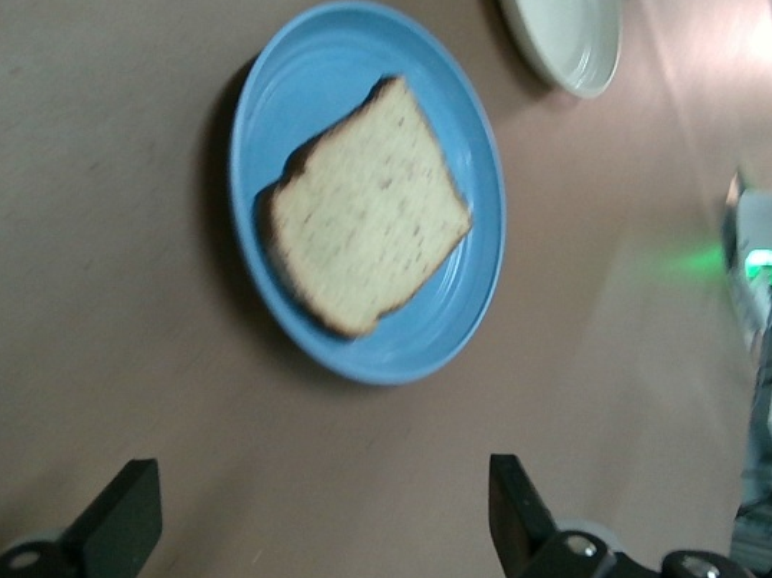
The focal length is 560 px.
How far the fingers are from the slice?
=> 5.9in
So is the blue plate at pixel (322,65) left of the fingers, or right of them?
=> left
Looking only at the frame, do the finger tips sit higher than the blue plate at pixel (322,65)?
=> no
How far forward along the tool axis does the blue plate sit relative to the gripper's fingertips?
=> 5.6in
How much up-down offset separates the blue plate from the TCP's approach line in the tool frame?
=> up by 6.0in
